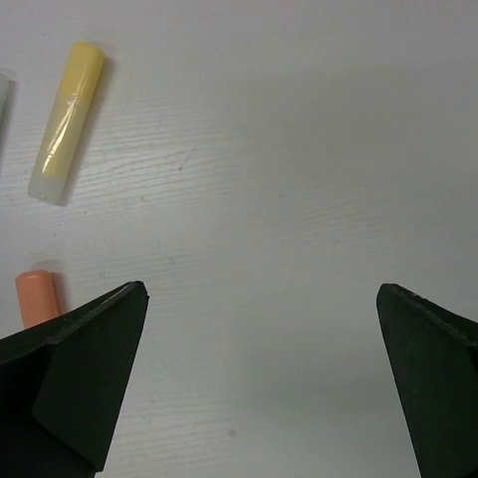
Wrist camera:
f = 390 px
The width of the yellow marker is 2.3cm.
The physical length of the yellow marker comes to roughly 11.6cm.
Along the camera's viewing axis, the yellow marker is 27.6cm out.
